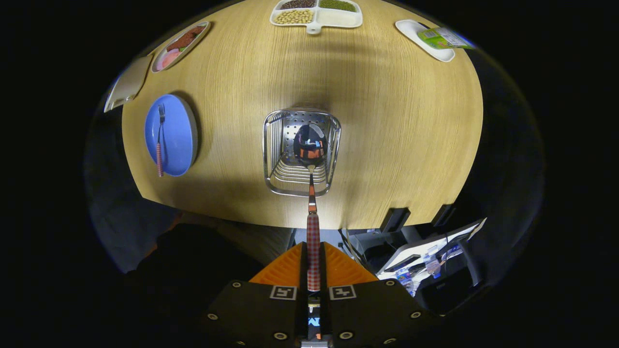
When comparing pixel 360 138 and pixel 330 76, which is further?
pixel 360 138

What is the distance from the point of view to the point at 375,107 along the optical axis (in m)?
0.207

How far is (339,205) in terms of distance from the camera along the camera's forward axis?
1.038 ft

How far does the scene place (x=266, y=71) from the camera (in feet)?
0.587

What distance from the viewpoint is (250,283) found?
6.6 centimetres

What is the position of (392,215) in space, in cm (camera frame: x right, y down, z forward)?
(17.2, 8.9, 30.7)

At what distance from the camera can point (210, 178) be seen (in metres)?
0.298

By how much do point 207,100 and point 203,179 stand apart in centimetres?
20.0

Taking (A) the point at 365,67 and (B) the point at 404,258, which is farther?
(B) the point at 404,258

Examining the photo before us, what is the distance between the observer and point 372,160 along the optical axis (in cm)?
25.7

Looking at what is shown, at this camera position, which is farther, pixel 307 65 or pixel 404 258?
pixel 404 258

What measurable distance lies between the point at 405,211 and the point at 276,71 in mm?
397

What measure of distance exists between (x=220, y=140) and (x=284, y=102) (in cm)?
14.2

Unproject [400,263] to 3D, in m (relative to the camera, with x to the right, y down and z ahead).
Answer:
(0.304, 0.336, 0.422)

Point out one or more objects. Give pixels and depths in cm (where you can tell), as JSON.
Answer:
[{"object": "wire cutlery holder", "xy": [271, 144]}, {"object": "spoon", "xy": [311, 193]}, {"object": "wooden table", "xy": [387, 121], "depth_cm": 21.7}, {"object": "fork", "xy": [158, 145]}, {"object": "green packet", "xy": [433, 39]}, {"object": "blue plate", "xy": [176, 133]}]

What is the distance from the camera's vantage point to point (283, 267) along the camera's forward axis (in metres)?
0.095

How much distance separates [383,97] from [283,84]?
0.504ft

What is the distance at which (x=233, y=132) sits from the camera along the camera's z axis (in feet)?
0.784
